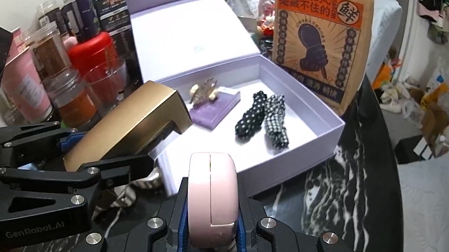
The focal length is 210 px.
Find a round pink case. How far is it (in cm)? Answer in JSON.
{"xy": [213, 198], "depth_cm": 7.9}
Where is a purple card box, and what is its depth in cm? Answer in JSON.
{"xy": [216, 109], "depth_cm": 32.9}
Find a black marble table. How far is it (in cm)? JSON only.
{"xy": [366, 184], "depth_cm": 20.8}
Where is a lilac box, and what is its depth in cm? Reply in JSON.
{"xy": [298, 165], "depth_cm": 22.8}
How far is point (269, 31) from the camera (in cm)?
52.4
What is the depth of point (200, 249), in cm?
19.4
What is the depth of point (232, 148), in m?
0.285
